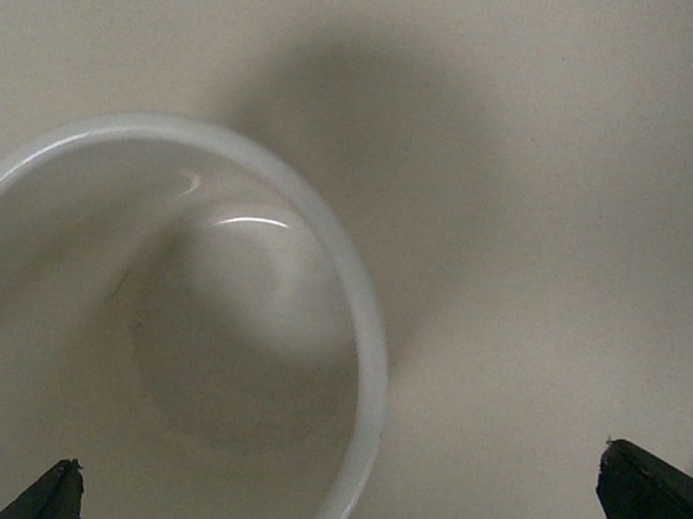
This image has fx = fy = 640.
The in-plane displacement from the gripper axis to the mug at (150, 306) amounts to 1.7 inches to the left and 1.1 inches down.
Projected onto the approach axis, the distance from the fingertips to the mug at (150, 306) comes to 4.0 inches.
